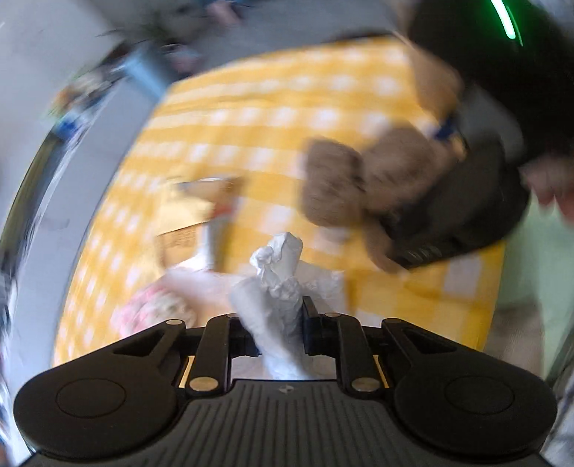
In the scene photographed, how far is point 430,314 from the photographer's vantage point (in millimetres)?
144

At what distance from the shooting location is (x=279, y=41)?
1148mm

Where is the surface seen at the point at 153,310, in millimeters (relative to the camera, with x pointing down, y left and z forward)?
(59, 103, 192)

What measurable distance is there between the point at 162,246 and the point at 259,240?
8.2cm

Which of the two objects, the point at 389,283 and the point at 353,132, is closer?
the point at 389,283

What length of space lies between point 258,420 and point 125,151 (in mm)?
1688

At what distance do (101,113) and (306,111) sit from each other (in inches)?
58.72

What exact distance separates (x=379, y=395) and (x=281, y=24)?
1.693m

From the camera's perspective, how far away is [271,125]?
10.21 inches

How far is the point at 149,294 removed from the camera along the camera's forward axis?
20.1 centimetres

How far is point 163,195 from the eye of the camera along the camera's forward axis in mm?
216

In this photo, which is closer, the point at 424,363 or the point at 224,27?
the point at 424,363

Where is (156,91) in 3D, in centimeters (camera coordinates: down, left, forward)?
(-80.4, 73.6, 129.2)

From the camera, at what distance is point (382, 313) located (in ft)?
0.516

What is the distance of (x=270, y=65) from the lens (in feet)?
1.020

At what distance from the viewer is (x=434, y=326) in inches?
5.53

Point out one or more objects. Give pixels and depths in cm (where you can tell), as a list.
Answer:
- bear [344, 183]: 15.5 cm
- crumpled white tissue [280, 283]
- yellow checked tablecloth [248, 113]: 28.4 cm

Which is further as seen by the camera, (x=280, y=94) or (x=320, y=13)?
(x=320, y=13)
